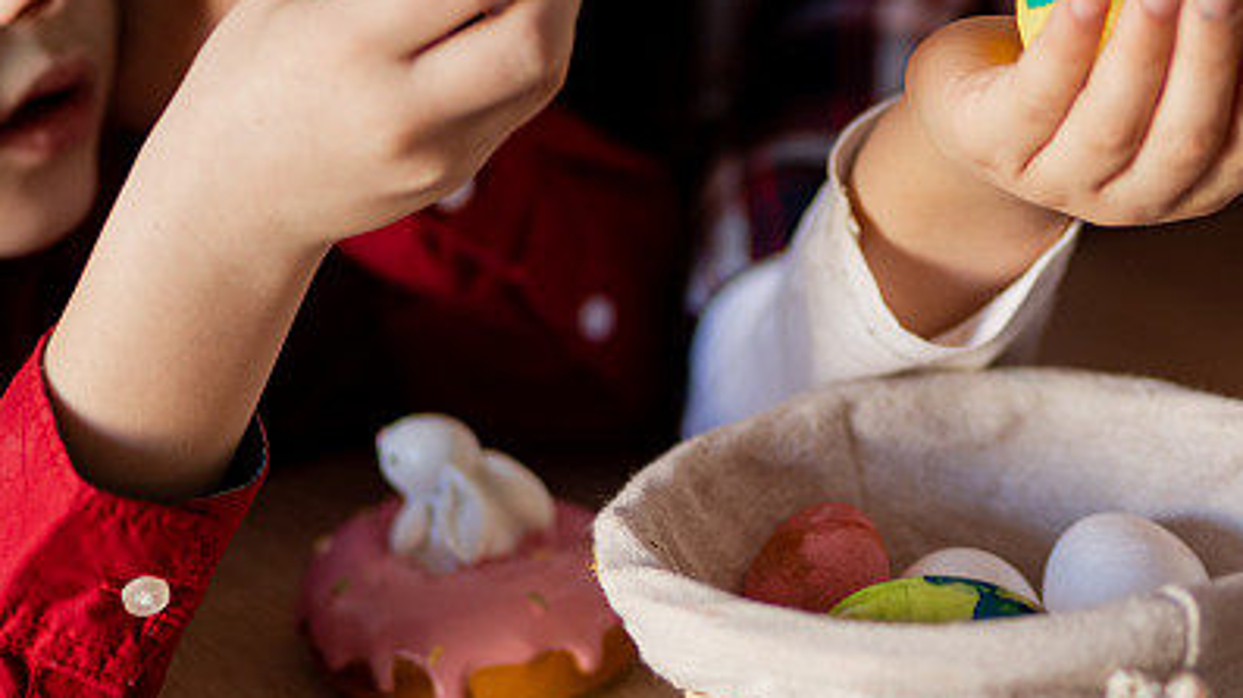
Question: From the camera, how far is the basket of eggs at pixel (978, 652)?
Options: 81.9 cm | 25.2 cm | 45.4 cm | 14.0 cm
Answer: 81.9 cm

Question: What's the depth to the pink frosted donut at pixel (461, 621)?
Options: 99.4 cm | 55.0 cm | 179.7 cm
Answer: 99.4 cm

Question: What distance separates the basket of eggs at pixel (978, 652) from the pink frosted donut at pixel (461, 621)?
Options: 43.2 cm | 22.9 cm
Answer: 22.9 cm

